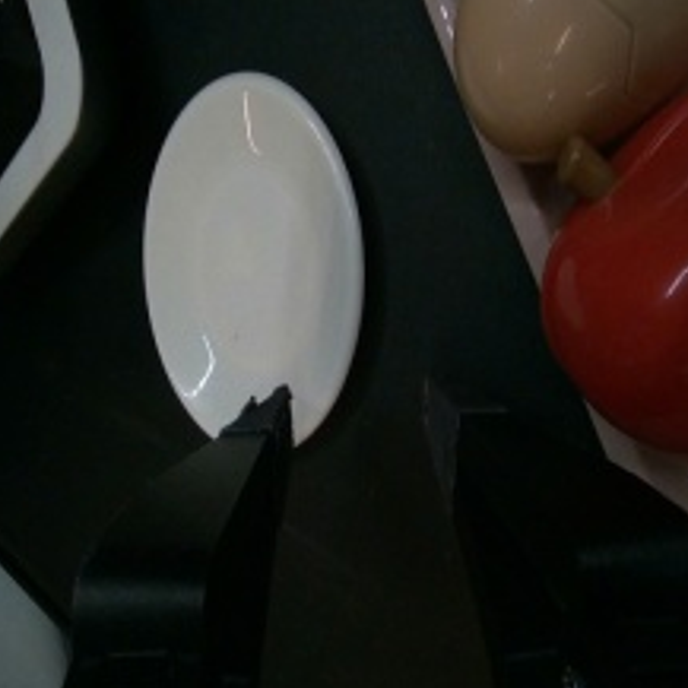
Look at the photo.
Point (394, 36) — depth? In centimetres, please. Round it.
Point (394, 36) sits about 15 cm away.
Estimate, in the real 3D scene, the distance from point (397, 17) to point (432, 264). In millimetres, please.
~56 mm
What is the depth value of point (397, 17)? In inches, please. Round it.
Roughly 6 in from the viewpoint.
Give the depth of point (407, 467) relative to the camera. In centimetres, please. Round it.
Approximately 16 cm.
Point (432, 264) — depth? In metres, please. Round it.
0.15 m.
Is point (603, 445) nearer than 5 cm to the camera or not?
No
